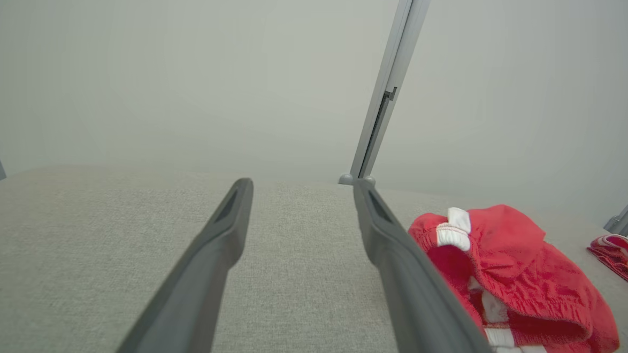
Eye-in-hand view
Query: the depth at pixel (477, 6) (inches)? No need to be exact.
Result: ~23 inches
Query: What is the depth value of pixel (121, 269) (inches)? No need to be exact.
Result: ~9 inches
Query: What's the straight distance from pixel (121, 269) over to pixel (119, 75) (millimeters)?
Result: ~563 millimeters
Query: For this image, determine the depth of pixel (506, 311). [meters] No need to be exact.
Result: ~0.23 meters
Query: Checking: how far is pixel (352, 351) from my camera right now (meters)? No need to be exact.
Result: ~0.21 meters
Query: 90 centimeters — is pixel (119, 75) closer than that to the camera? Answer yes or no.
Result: yes
